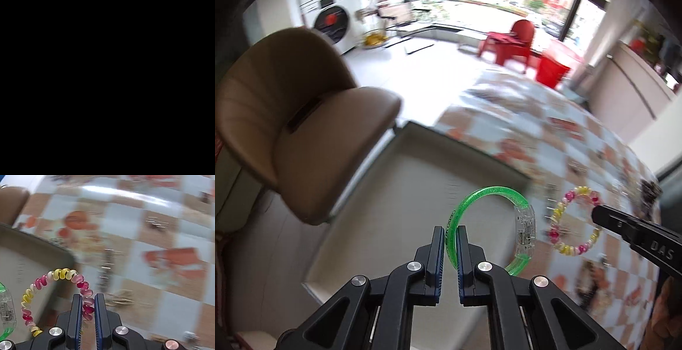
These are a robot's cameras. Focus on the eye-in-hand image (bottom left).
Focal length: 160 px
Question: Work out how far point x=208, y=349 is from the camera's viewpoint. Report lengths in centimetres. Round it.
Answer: It's roughly 19 centimeters from the lens.

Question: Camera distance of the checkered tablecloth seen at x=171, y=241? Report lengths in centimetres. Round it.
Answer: Close to 25 centimeters.

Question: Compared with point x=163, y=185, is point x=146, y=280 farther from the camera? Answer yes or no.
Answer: no

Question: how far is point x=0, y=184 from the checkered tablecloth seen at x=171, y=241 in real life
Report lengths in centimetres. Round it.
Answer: It comes to 174 centimeters.

